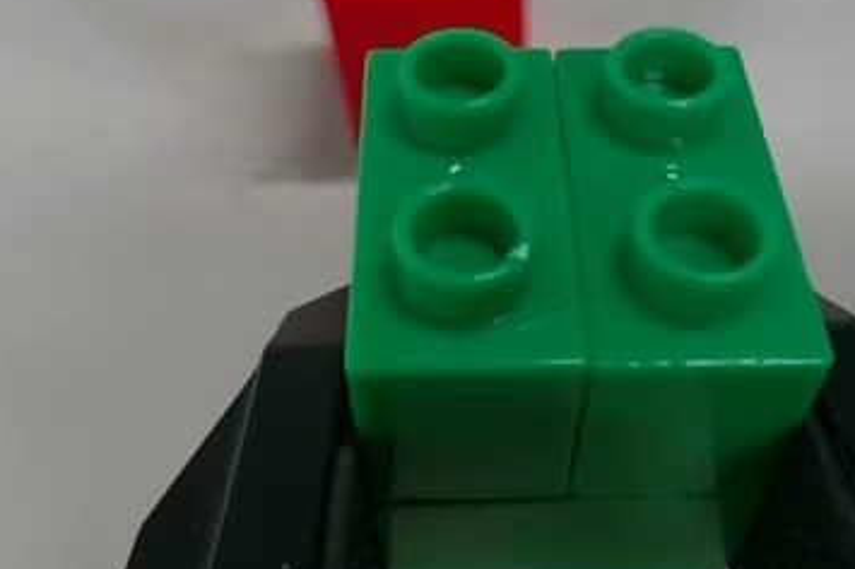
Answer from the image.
- Can you tell whether the green cube at (463, 300) is broader than 3 centimeters? (Y/N)
- N
- longest dimension the green cube at (463, 300)
I need it in centimetres.
- 3.8 centimeters
- Camera distance of the green cube at (463, 300) (centimetres)?
- 6.6 centimeters
